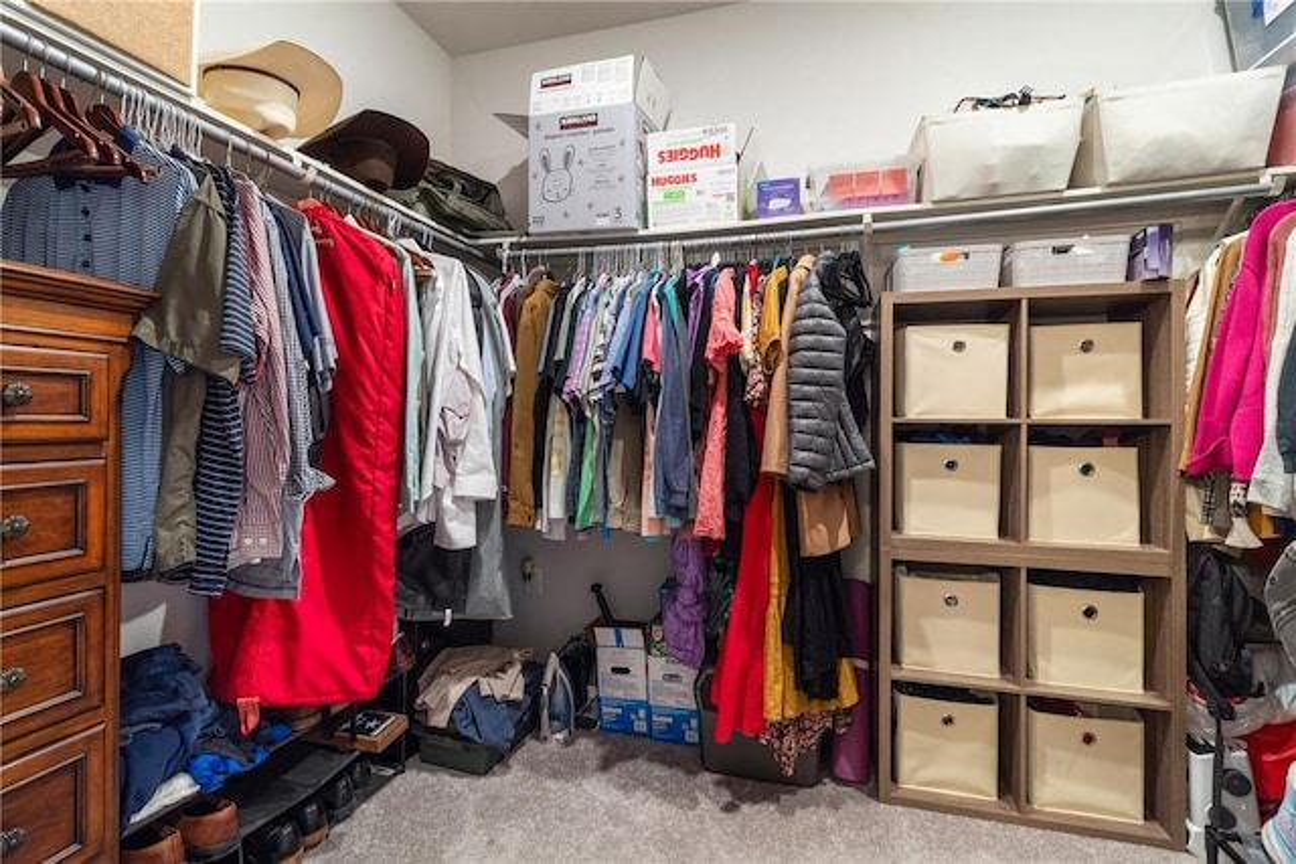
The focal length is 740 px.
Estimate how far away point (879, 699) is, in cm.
202.2
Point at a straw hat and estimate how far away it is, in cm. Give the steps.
Position in the image: (272, 88)
Opposite edges: (199, 75), (341, 100)
Size in pixels = √((341 − 199)² + (100 − 75)²) = 144 px
Real size ≈ 32.5 cm
Distance = focal length × real size / size in pixels = 740 × 32.5 / 144 = 167.0 cm
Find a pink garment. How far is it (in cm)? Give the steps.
Position in the image: (717, 409)
Opposite edges: (709, 537), (727, 268)
Size in pixels = √((727 − 709)² + (537 − 268)²) = 270 px
Real size ≈ 70.6 cm
Distance = focal length × real size / size in pixels = 740 × 70.6 / 270 = 193.5 cm
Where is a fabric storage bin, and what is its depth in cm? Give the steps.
Position in the image: (1179, 128)
Opposite edges: (1076, 158), (1276, 106)
Size in pixels = √((1276 − 1076)² + (158 − 106)²) = 207 px
Real size ≈ 51.4 cm
Distance = focal length × real size / size in pixels = 740 × 51.4 / 207 = 183.7 cm
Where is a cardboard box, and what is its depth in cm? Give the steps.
Position in the image: (592, 144)
Opposite edges: (568, 229), (616, 57)
Size in pixels = √((616 − 568)² + (229 − 57)²) = 179 px
Real size ≈ 53.2 cm
Distance = focal length × real size / size in pixels = 740 × 53.2 / 179 = 219.9 cm
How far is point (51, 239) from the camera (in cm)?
131.8
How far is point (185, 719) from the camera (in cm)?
153.5
